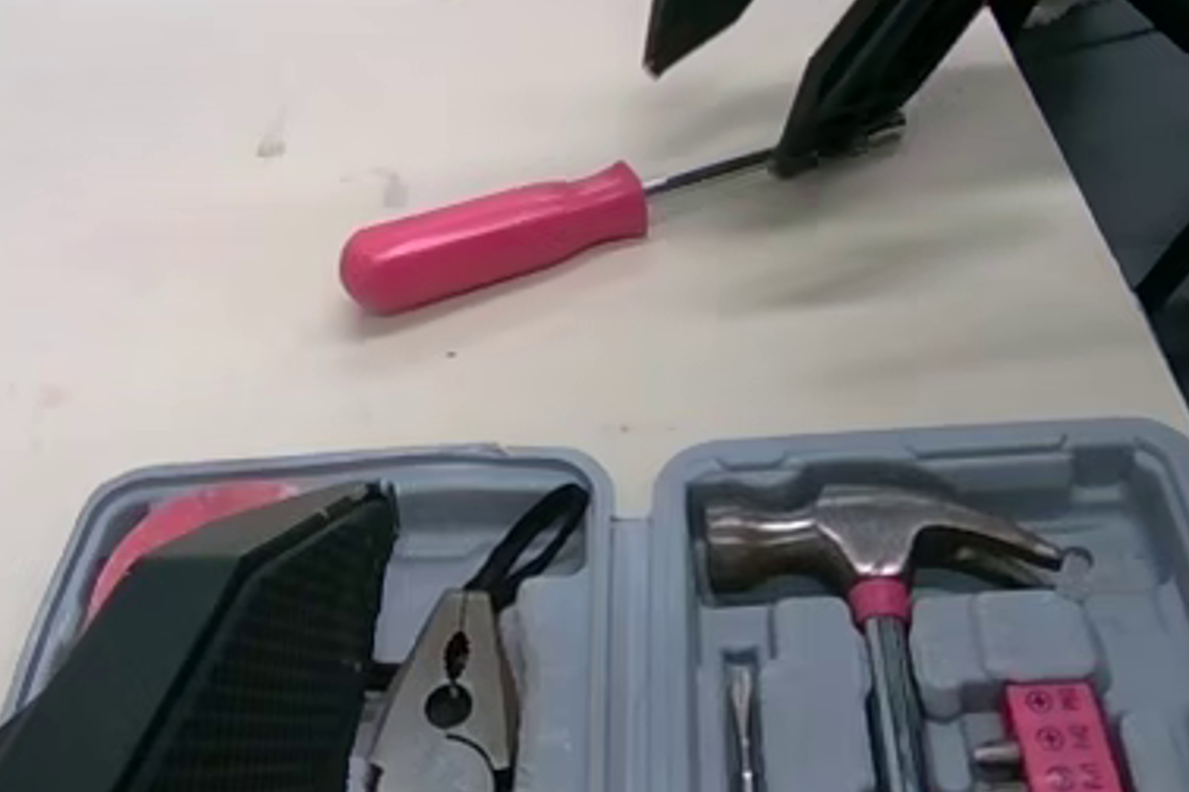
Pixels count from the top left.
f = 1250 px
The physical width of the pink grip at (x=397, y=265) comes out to 2.2 cm.
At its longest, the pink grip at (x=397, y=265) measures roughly 8.3 cm.
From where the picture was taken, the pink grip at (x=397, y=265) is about 32.5 cm away.
